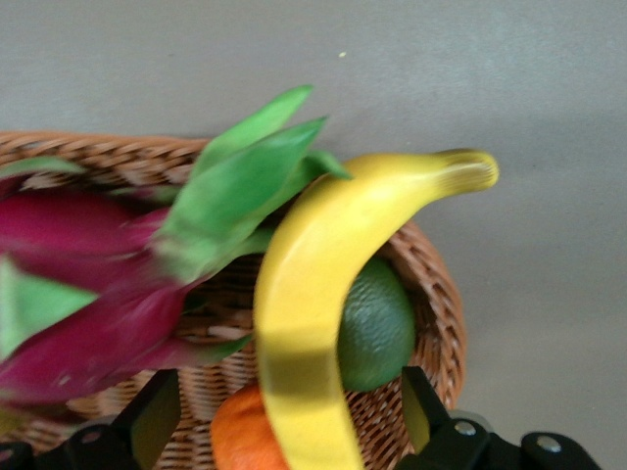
**Question:** Say the depth of the spot at pixel 419,324.
**Answer:** about 21.6 centimetres

**Question:** Who's farther from the camera here, the banana @ 304,293 or the spot at pixel 458,86?
**Answer:** the spot at pixel 458,86

**Question:** depth from camera for the spot at pixel 454,80
**Answer:** about 23.1 centimetres

